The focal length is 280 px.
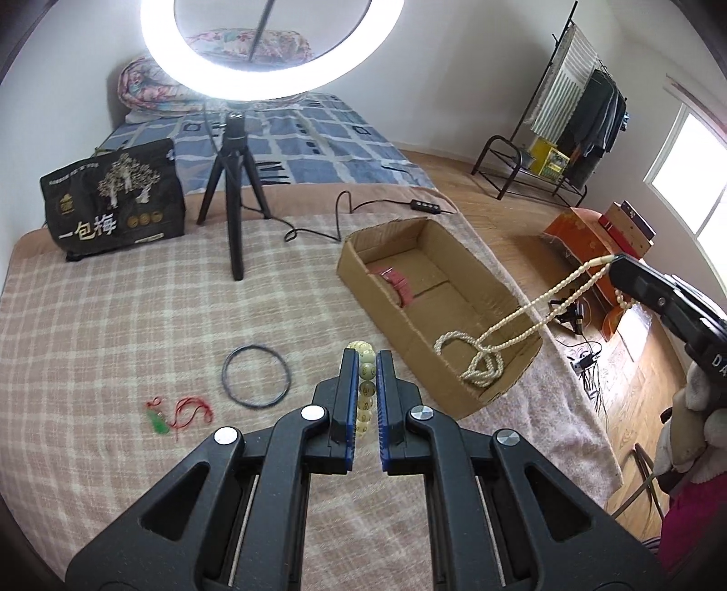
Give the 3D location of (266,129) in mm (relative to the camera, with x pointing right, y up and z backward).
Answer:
(-298, 476, -710)

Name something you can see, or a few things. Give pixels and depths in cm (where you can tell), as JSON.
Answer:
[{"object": "pearl necklace", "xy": [496, 349]}, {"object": "bead bracelet", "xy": [366, 371]}, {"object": "box", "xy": [364, 273], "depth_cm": 31.4}]

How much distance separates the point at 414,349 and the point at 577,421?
1.076 ft

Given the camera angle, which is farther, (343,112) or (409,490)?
(343,112)

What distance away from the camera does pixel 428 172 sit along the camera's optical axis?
5.183ft

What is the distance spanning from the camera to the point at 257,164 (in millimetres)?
552

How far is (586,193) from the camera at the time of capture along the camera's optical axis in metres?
2.144

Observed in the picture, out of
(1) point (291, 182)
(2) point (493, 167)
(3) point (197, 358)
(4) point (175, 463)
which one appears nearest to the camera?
(4) point (175, 463)

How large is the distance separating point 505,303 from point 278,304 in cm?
30.9

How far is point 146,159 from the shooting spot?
247 mm

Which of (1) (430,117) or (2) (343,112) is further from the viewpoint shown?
(1) (430,117)

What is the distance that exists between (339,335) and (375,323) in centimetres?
5.0

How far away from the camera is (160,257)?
0.310m

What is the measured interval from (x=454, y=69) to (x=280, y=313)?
186.3 centimetres

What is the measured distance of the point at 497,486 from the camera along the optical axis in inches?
2.05

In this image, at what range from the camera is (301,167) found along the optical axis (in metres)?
0.586

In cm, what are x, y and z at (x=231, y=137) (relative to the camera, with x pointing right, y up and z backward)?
(-15.0, 16.9, -25.8)

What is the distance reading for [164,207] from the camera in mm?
301
